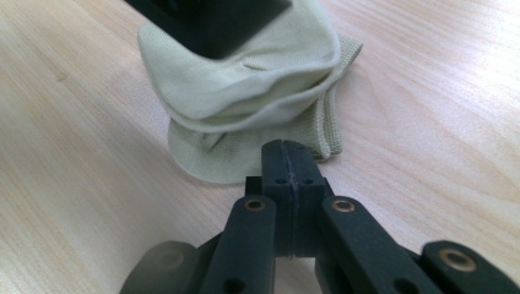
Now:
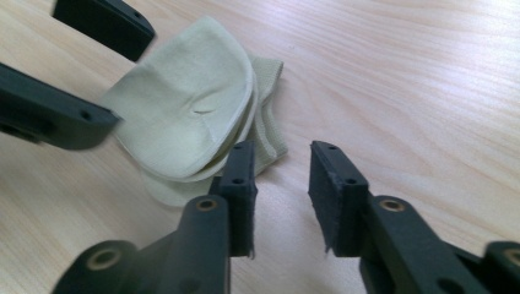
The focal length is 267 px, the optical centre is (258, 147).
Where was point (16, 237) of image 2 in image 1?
[14, 226]
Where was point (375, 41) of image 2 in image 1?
[451, 29]
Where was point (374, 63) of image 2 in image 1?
[450, 56]
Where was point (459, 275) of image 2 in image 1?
on the gripper
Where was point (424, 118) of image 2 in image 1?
[513, 130]
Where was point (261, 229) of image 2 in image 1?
hidden
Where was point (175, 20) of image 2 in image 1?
out of view
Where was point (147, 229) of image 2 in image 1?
[173, 234]
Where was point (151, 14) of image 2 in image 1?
out of view
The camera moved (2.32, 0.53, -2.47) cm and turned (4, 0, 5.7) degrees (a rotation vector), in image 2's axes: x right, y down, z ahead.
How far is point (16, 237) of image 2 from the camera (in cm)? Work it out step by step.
In image 1: (14, 226)
Lens distortion: small
Without the rotation = (14, 226) rotated by (-4, 0, -5.7) degrees = (18, 271)
Disparity in y = 271 − 237 = 34 px
Pixels from centre = 271 − 147 = 124 px
Depth = (focal length × move down − pixels from centre × move ahead) ÷ disparity = (267 × 0.53 − 124 × (-2.47)) ÷ 34 = (141.51 − (-306.28)) ÷ 34 = 447.79 ÷ 34 = 13.2 cm
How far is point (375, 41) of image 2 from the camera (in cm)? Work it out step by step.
In image 1: (451, 29)
Lens distortion: small
Without the rotation = (451, 29) rotated by (-4, 0, -5.7) degrees = (434, 33)
Disparity in x = 434 − 375 = 59 px
Pixels from centre = 434 − 258 = 176 px
Depth = (focal length × move right − pixels from centre × move ahead) ÷ disparity = (267 × 2.32 − 176 × (-2.47)) ÷ 59 = (619.44 − (-434.72)) ÷ 59 = 1054.16 ÷ 59 = 17.9 cm
